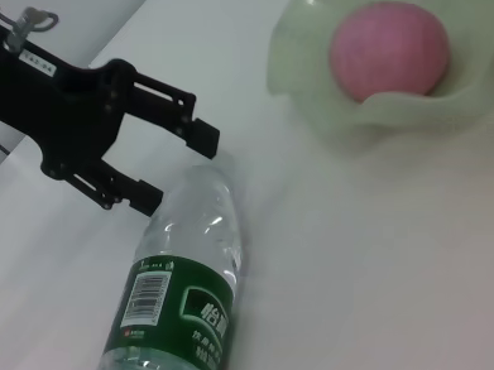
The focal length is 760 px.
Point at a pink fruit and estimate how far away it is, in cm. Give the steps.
Location: (391, 49)
Opposite edges: (329, 57), (448, 42)
Span in pixels = √((448 − 329)² + (57 − 42)²) = 120 px
Physical span ≈ 6.5 cm
Distance = focal length × physical span / span in pixels = 760 × 6.5 / 120 = 41.2 cm
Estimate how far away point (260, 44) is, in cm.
62.5
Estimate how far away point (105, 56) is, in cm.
85.6
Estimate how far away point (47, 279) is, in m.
0.595
